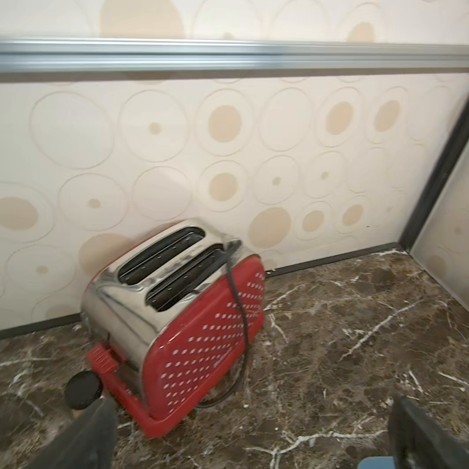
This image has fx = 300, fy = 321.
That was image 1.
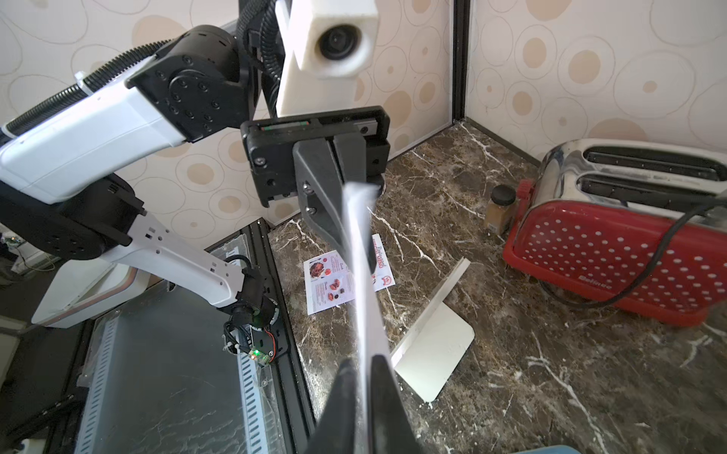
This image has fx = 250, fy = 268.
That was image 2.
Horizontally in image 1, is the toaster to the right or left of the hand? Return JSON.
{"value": "left"}

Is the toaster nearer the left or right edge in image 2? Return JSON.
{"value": "right"}

